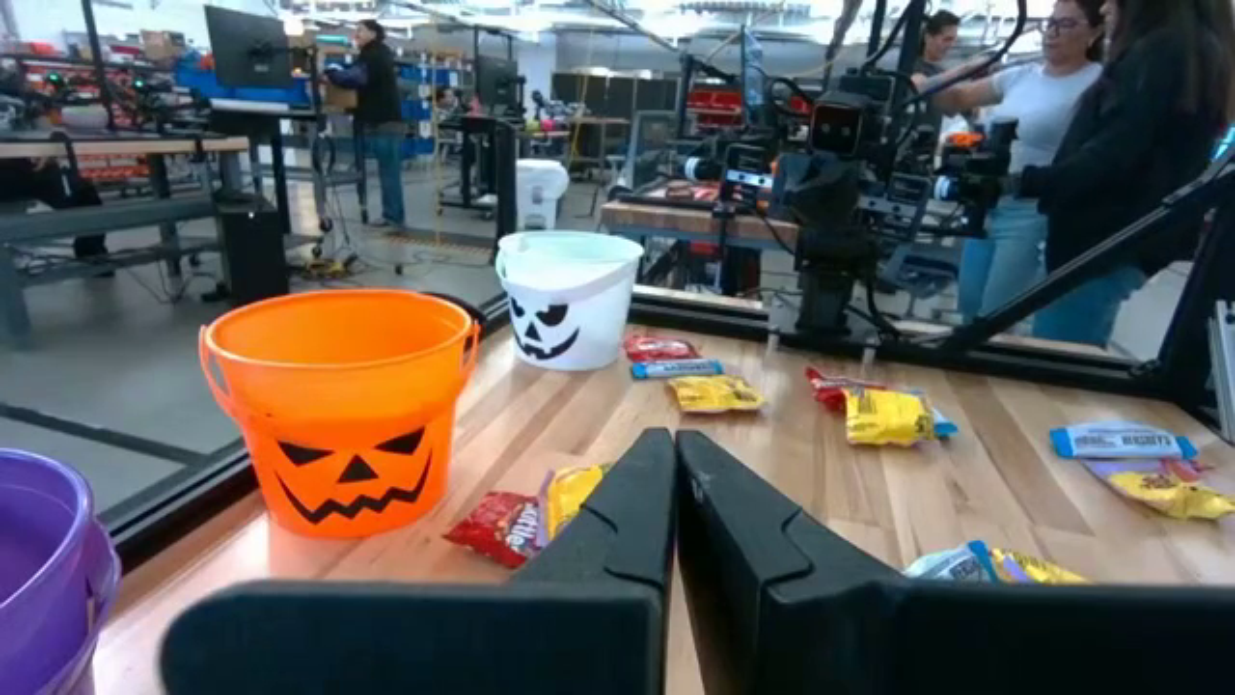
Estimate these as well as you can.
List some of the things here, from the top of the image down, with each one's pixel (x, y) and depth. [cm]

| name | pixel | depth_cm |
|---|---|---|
| black computer monitor | [247, 49] | 367.7 |
| black computer monitor | [496, 78] | 475.8 |
| wooden workbench | [110, 145] | 283.7 |
| white halloween bucket | [570, 294] | 58.5 |
| red candy bag | [637, 348] | 67.5 |
| red candy bag | [828, 390] | 58.4 |
| yellow candy bag | [711, 392] | 58.1 |
| orange pumpkin bucket | [342, 402] | 32.3 |
| yellow candy bag | [886, 417] | 51.9 |
| blue candy bag | [1106, 439] | 51.5 |
| wooden workbench | [1000, 481] | 47.7 |
| yellow candy bag | [1174, 489] | 45.5 |
| red candy bag | [502, 528] | 36.5 |
| purple bucket | [58, 564] | 17.8 |

